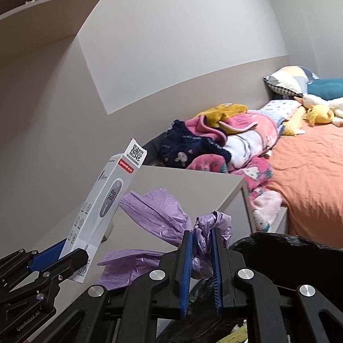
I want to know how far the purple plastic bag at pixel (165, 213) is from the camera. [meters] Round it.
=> 0.15m
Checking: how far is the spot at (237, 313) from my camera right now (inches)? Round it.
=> 2in
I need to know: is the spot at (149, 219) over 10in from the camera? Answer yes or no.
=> no
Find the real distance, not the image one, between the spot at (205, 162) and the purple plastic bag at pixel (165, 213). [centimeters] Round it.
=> 48cm
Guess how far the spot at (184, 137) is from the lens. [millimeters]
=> 757mm
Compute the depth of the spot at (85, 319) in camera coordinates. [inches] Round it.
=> 2in
